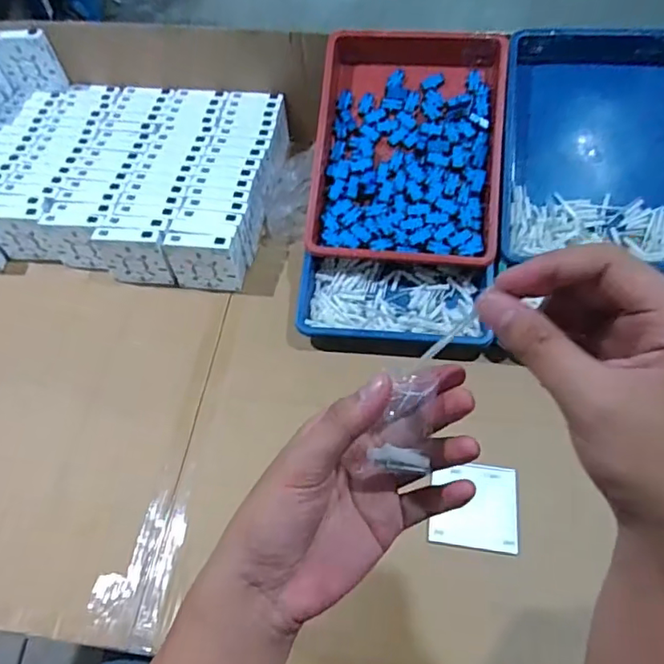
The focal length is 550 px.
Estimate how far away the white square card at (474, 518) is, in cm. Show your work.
Endpoints: (472, 463), (473, 549)
Actual size ≈ 8.9 cm
Size in pixels = sqrt((473 - 472)^2 + (549 - 463)^2) = 86 px
Depth = focal length * actual size / size in pixels = 550 * 8.9 / 86 = 56.9 cm
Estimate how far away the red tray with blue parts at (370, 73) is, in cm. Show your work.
Endpoints: (406, 31), (406, 263)
Actual size ≈ 30.1 cm
Size in pixels = 263 - 31 = 232 px
Depth = focal length * actual size / size in pixels = 550 * 30.1 / 232 = 71.4 cm
